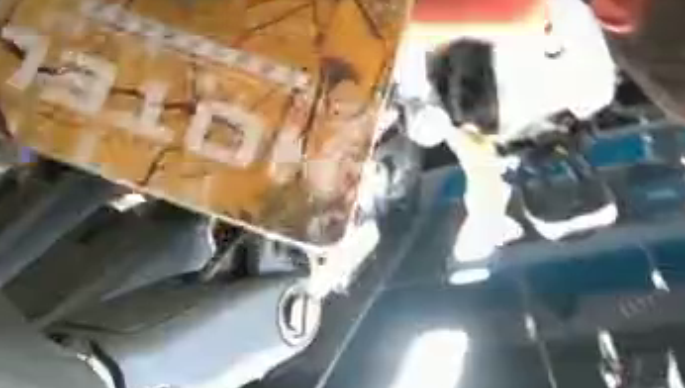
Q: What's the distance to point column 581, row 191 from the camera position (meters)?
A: ~2.1 m
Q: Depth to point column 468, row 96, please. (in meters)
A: ~1.9 m
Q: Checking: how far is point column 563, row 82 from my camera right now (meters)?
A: ~1.9 m
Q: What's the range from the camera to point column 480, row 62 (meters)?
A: ~1.9 m
